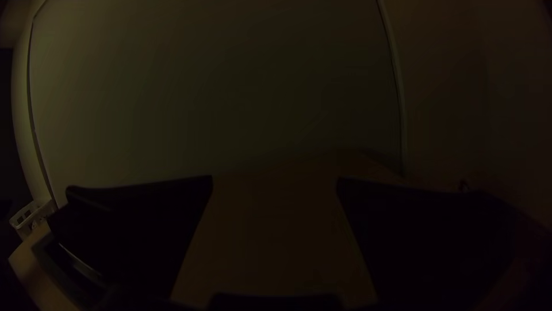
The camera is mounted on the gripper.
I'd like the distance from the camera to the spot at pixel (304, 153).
The depth is 60.5 centimeters.
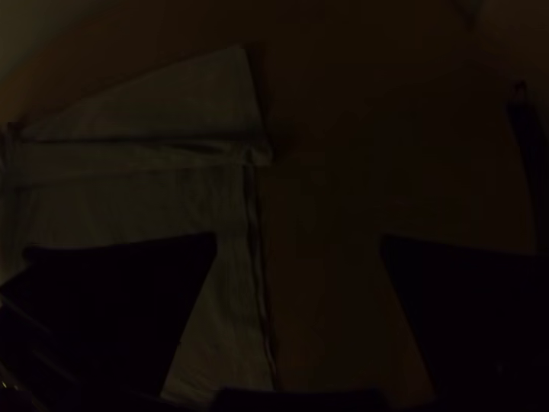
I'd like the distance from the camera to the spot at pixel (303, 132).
The depth is 23.0 centimeters.
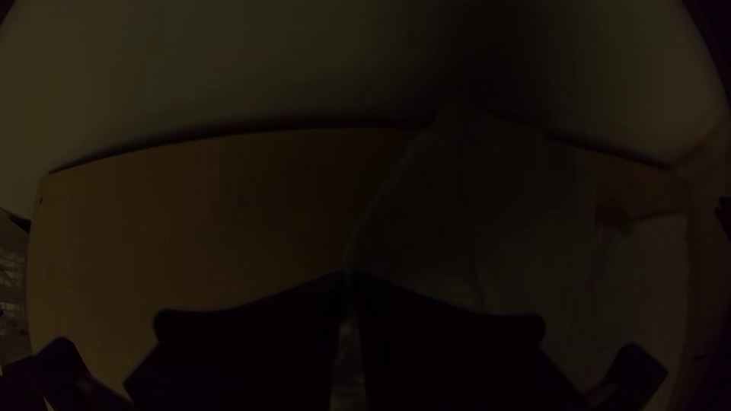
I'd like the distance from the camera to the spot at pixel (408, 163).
The depth is 13.9 centimeters.
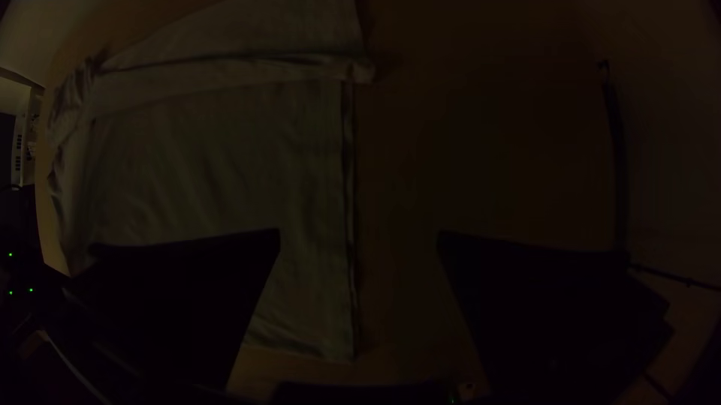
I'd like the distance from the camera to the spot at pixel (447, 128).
The depth is 20.8 centimeters.
